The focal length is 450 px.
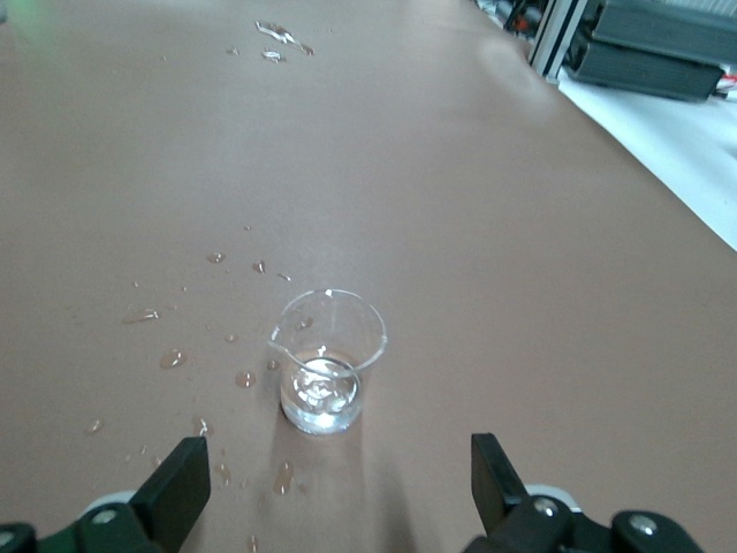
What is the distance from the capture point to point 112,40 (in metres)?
0.553

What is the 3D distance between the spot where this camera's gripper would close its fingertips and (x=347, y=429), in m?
0.073

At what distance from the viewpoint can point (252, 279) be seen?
29.9cm

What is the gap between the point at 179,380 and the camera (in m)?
0.238

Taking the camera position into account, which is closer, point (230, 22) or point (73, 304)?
point (73, 304)

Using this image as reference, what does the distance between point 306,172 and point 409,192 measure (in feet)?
0.310

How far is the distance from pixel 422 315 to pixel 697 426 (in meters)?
0.179

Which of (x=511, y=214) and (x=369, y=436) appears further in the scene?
(x=511, y=214)

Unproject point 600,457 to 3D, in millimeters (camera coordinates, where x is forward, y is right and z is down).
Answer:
(244, 126, 99)

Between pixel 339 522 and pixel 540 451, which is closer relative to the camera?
pixel 339 522

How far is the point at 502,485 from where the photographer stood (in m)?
0.116

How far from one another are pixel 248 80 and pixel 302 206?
10.23 inches

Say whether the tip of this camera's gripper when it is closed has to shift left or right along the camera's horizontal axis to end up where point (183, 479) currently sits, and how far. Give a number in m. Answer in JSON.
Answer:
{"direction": "left", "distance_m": 0.044}

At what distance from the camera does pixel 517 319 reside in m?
0.310

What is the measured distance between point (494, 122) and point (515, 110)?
6.5 centimetres

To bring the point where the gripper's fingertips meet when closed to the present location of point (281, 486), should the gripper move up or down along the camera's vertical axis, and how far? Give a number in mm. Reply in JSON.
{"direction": "down", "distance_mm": 38}

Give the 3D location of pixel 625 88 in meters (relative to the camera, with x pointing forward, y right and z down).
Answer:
(0.762, 0.440, -0.328)

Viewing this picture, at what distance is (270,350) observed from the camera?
0.261 meters

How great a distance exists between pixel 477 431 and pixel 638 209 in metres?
0.333

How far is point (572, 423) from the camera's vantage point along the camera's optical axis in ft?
0.841

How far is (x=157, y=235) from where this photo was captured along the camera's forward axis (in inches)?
12.41

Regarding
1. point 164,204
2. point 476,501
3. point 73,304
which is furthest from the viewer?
point 164,204

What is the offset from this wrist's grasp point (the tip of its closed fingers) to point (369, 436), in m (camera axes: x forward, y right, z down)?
(0.069, 0.010, 0.023)

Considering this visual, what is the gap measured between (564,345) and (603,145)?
0.362 meters

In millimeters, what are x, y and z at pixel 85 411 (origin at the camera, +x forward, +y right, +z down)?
(218, -141, 66)

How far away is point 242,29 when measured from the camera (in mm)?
657

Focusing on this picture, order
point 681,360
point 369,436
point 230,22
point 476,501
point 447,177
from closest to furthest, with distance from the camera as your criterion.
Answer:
point 476,501
point 369,436
point 681,360
point 447,177
point 230,22
